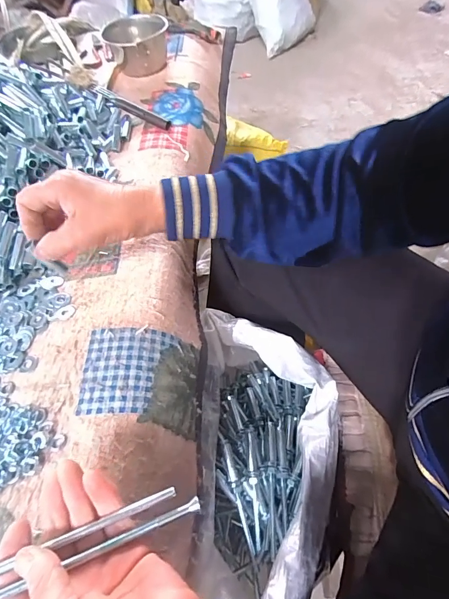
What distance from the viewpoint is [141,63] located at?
663mm

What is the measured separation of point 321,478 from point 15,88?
63.0cm

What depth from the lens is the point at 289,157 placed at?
0.344 m

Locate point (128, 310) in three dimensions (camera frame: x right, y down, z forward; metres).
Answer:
(-0.099, 0.011, 0.378)

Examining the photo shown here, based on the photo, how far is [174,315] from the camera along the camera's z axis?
39.4 cm

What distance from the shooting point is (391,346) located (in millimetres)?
411

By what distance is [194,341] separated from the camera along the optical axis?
412 mm

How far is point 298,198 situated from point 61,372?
0.277 m

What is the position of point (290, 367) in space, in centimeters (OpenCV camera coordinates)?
(8.2, 8.3, 44.4)

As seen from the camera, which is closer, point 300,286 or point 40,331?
point 40,331

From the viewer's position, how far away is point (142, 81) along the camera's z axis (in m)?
0.674

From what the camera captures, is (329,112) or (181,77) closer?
(181,77)

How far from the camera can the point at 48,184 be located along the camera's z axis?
12.49 inches

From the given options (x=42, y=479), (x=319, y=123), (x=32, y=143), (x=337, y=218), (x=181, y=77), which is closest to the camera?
(x=42, y=479)

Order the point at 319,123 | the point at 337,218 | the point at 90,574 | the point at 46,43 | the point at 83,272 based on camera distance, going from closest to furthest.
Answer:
the point at 90,574 → the point at 337,218 → the point at 83,272 → the point at 46,43 → the point at 319,123

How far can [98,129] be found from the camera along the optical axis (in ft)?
1.891

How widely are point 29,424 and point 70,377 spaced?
4.9 centimetres

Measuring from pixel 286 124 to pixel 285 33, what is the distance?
2.008ft

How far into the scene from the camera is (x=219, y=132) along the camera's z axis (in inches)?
25.87

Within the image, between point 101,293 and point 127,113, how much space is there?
34.8 cm

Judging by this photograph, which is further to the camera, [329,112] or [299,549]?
[329,112]

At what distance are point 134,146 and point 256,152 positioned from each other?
78.5 cm

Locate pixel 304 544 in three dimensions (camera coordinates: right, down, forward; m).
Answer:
(0.074, 0.224, 0.331)
